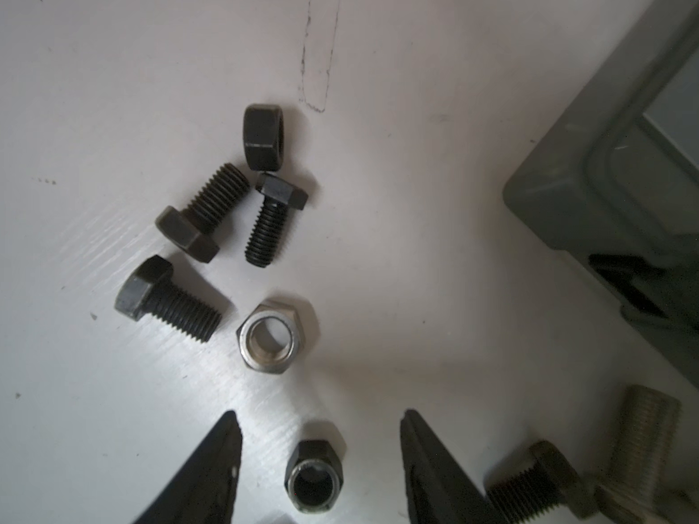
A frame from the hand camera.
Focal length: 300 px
Operator: Exchanging the black nut at (313,475) with the silver bolt at (642,441), does the black nut at (313,475) travel toward the image's right or left side?
Robot: right
Operator: If y increases upward from the bottom of the image, is the y of the black nut at (313,475) minus the y of the silver nut at (269,335) negative or positive?
Robot: negative
Operator: Going straight to the silver bolt at (642,441) from the silver nut at (269,335), does the wrist move toward the image's left or right side?
Robot: right
